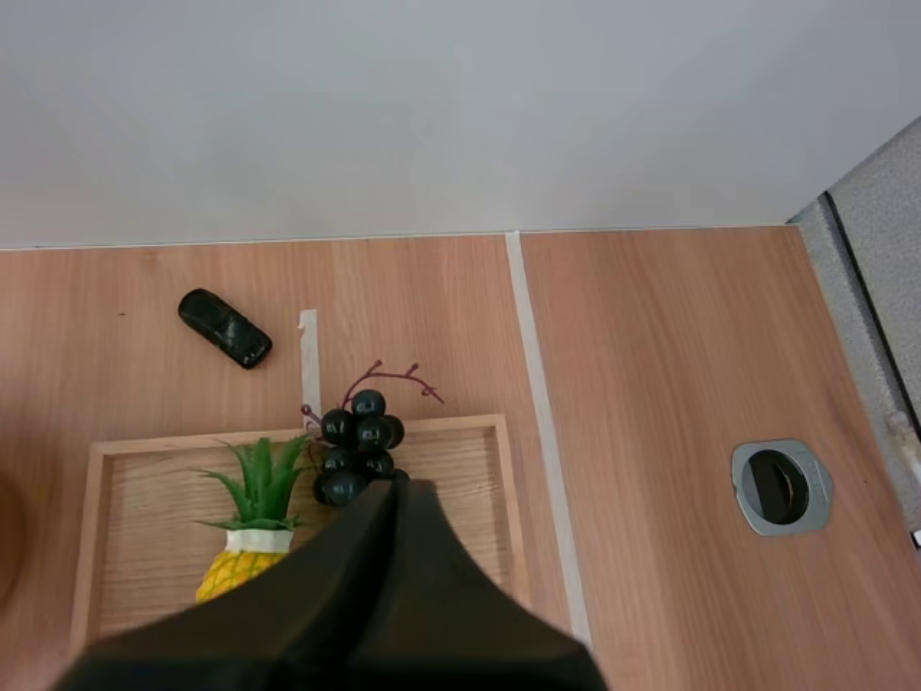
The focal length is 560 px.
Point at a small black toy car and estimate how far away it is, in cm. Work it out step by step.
Location: (226, 330)
Edge pixels: (185, 297), (265, 358)
Apparent size = √((265 - 185)² + (358 - 297)²) = 101 px
Real size ≈ 6.9 cm
Depth = focal length · real size / apparent size = 560 · 6.9 / 101 = 38.3 cm
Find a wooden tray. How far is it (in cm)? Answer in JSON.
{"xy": [130, 488], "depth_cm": 34.8}
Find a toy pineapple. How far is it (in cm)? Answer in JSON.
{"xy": [245, 554], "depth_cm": 30.0}
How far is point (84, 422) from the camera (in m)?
0.365
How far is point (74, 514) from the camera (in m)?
0.347
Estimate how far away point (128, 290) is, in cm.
39.9
